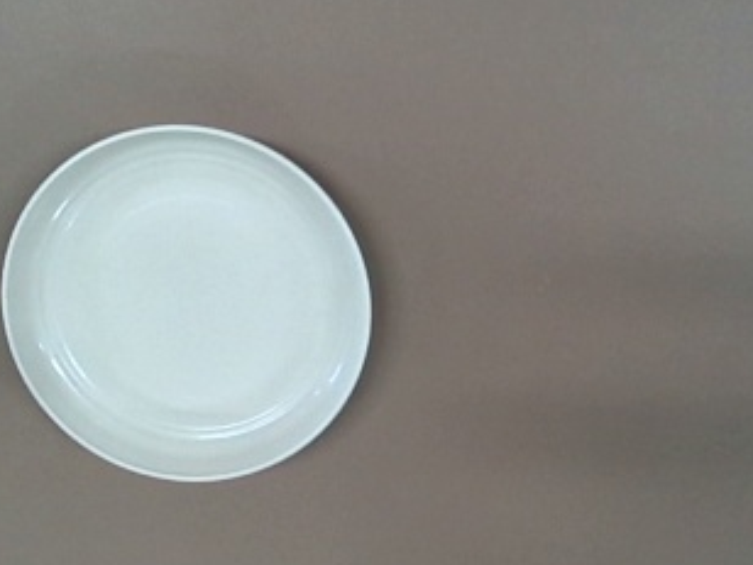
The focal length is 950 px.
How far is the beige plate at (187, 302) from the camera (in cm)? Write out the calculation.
True span ~ 20.0 cm
Edge pixels: (1, 303), (370, 303)
Apparent span = 370 - 1 = 369 px
Depth = focal length * true span / apparent span = 950 * 20.0 / 369 = 51.5 cm
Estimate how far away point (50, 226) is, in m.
0.51
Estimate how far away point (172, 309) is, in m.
0.53
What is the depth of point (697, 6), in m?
0.48
